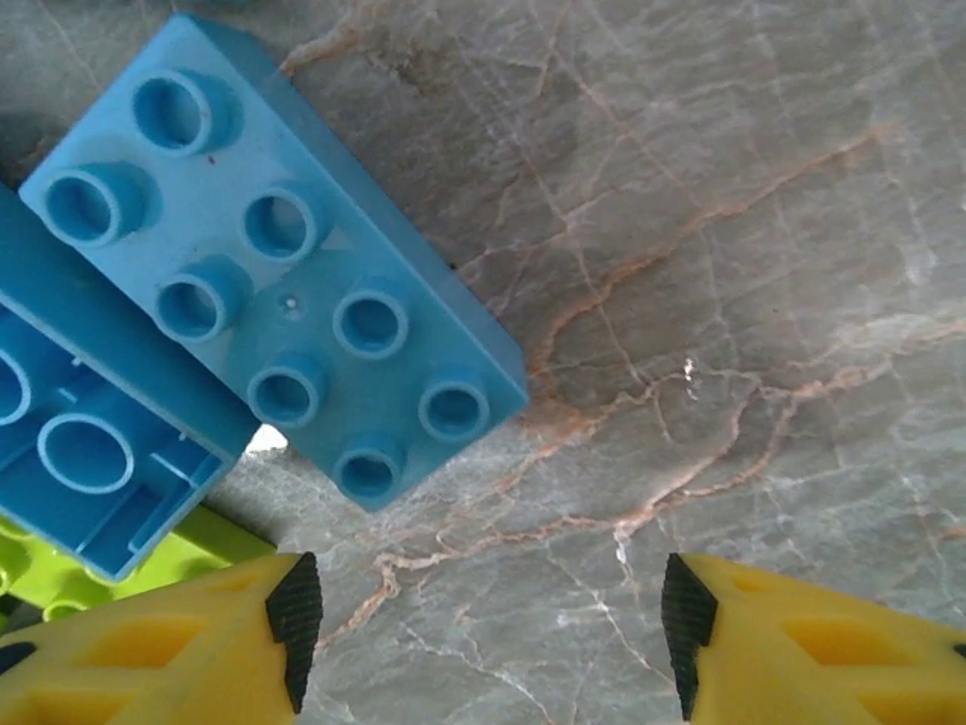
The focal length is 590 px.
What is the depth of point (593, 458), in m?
0.110
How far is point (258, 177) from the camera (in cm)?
7.2
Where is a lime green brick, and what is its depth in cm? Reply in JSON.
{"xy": [38, 574], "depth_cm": 10.7}
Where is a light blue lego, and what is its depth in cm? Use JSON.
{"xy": [203, 188], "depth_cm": 7.2}
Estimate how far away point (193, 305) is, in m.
0.079
